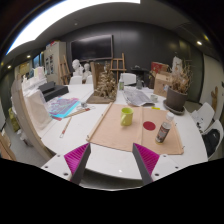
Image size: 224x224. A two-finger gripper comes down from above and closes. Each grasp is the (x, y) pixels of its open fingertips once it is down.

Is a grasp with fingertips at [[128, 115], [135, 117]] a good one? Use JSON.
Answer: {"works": true}

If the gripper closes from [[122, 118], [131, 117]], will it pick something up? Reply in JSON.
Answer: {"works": false, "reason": "slips"}

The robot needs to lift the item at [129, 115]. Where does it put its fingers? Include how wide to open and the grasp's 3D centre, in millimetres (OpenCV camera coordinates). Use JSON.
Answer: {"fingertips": [[120, 117], [134, 116]], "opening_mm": 90, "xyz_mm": [90, 35, 522]}

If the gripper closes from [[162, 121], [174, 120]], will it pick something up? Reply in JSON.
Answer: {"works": true}

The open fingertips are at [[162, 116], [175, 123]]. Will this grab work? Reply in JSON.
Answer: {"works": true}

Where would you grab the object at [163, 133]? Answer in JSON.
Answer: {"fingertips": [[162, 120], [174, 119]]}

